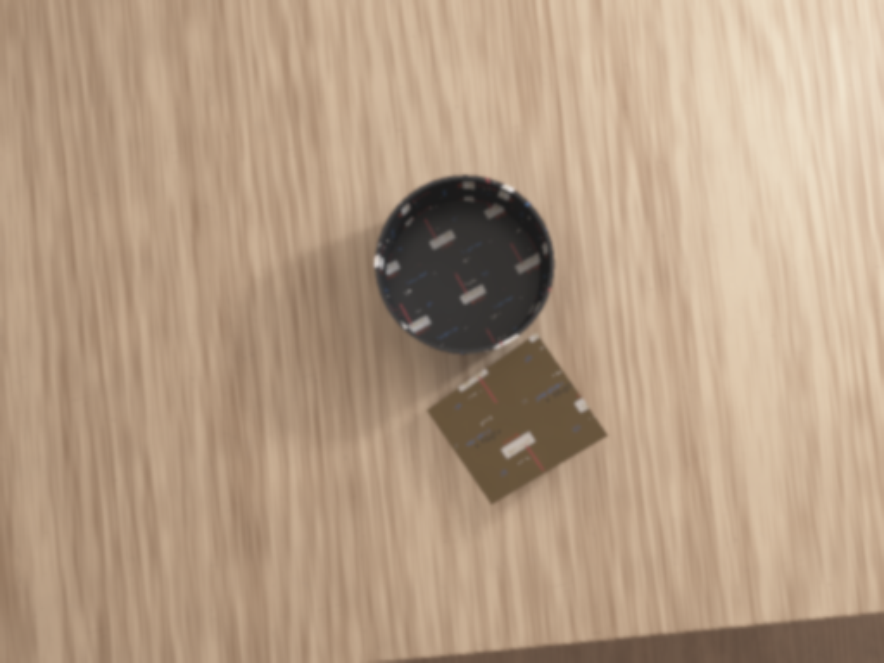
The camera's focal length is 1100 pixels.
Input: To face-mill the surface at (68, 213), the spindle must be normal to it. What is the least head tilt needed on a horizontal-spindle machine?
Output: ~90°
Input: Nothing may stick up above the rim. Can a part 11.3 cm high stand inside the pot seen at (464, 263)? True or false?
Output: false
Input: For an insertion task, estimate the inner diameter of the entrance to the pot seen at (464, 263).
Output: ~13.4 cm
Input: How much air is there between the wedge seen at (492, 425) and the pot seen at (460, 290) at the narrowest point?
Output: ~0.6 cm
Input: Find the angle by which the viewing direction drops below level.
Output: ~86°
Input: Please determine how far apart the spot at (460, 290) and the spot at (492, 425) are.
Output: ~11.9 cm
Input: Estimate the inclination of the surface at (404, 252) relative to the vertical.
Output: ~89°
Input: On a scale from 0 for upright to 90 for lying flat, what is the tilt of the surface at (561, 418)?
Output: ~52°
